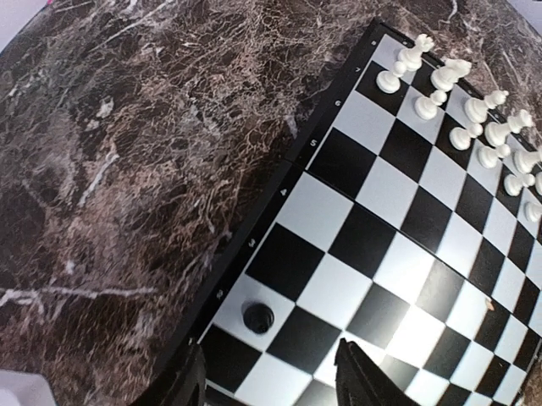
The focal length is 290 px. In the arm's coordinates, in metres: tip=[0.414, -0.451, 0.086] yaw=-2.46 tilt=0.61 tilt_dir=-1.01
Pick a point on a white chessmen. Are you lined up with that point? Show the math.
White chessmen: at (477, 107)
Spot straight below the gripper: (262, 326)
Gap right in the image: about 0.156 m
Gap up in the image: about 0.131 m
Image right, in the arm's axes = (cos(yaw), sin(yaw)) = (cos(-2.46), sin(-2.46)) = (-0.777, -0.630)
Image up, in the arm's axes = (-sin(yaw), cos(yaw)) = (0.630, -0.777)
Move = gap right * image right + gap up * image up = 0.156 * (-0.777, -0.630) + 0.131 * (0.630, -0.777) = (-0.039, -0.200) m
Goal = tip + move = (0.414, -0.451) + (-0.039, -0.200) = (0.375, -0.651) m
Length of the move = sqrt((-0.039)^2 + (-0.200)^2) = 0.204 m
Lined up (within 0.02 m)? 0.204 >= 0.02, so no
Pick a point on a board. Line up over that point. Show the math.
Board: at (381, 243)
Spot straight below the gripper: (262, 326)
Gap right in the image: about 0.067 m
Gap up in the image: about 0.042 m
Image right, in the arm's axes = (cos(yaw), sin(yaw)) = (cos(-2.46), sin(-2.46)) = (-0.777, -0.630)
Image up, in the arm's axes = (-sin(yaw), cos(yaw)) = (0.630, -0.777)
Move = gap right * image right + gap up * image up = 0.067 * (-0.777, -0.630) + 0.042 * (0.630, -0.777) = (-0.026, -0.075) m
Goal = tip + move = (0.414, -0.451) + (-0.026, -0.075) = (0.388, -0.526) m
Length of the move = sqrt((-0.026)^2 + (-0.075)^2) = 0.079 m
Lined up before the move (within 0.02 m)? 0.079 >= 0.02, so no
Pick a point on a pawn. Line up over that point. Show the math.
Pawn: at (426, 106)
Spot straight below the gripper: (262, 326)
Gap right in the image: about 0.108 m
Gap up in the image: about 0.126 m
Image right, in the arm's axes = (cos(yaw), sin(yaw)) = (cos(-2.46), sin(-2.46)) = (-0.777, -0.630)
Image up, in the arm's axes = (-sin(yaw), cos(yaw)) = (0.630, -0.777)
Move = gap right * image right + gap up * image up = 0.108 * (-0.777, -0.630) + 0.126 * (0.630, -0.777) = (-0.005, -0.166) m
Goal = tip + move = (0.414, -0.451) + (-0.005, -0.166) = (0.409, -0.617) m
Length of the move = sqrt((-0.005)^2 + (-0.166)^2) = 0.166 m
Lined up before the move (within 0.02 m)? 0.166 >= 0.02, so no
